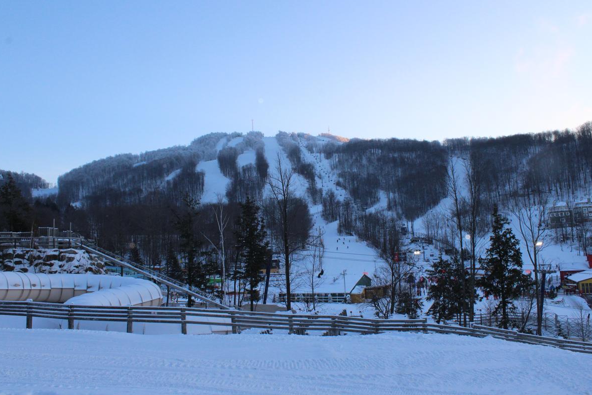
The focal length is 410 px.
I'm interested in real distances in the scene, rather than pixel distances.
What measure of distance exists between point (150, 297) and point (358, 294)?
86.6ft

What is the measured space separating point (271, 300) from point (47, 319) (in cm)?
3069

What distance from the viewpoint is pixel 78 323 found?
13.1 metres

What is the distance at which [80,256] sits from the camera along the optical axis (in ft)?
97.6

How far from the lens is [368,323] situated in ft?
42.9

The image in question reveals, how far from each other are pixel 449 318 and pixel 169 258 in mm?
26671

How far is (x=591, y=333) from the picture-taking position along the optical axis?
27127 mm

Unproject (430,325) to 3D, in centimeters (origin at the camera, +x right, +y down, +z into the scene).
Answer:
(440, 418, 1330)

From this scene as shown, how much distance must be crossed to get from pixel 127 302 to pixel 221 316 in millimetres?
8395

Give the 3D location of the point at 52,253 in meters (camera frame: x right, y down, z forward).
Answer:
(-17.66, 4.04, 29.42)

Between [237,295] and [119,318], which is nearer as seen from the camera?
[119,318]

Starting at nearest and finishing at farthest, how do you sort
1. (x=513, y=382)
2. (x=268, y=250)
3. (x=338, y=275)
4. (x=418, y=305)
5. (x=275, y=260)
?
(x=513, y=382), (x=418, y=305), (x=268, y=250), (x=275, y=260), (x=338, y=275)

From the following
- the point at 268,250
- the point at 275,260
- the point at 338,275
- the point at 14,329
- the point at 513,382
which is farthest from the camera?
the point at 338,275

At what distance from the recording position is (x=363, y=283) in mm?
46353

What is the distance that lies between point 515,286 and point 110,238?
6409 centimetres

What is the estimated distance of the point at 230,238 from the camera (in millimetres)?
59751

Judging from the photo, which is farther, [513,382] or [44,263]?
[44,263]

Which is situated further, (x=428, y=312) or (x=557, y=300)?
(x=557, y=300)

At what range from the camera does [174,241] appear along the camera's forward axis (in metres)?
68.0

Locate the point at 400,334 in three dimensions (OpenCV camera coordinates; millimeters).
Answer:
(3276, 4292, 12723)

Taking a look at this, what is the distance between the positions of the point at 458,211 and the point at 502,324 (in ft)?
22.2

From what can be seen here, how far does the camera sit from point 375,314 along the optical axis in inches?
934

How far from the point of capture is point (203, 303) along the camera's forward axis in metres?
31.4
